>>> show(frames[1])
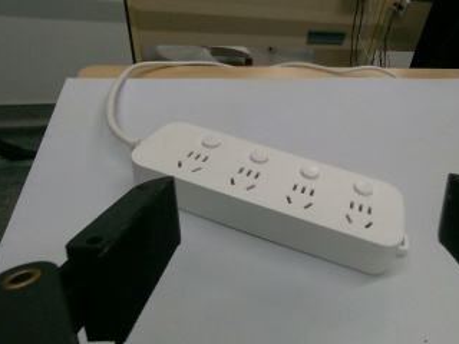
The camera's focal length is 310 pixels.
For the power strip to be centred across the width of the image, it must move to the left.
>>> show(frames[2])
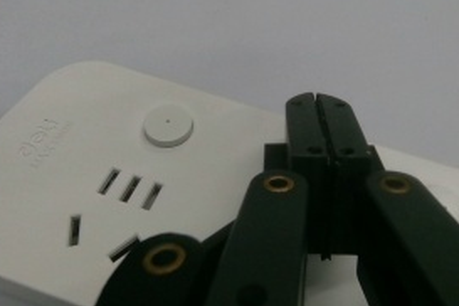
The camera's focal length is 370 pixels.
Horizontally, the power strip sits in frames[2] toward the left.
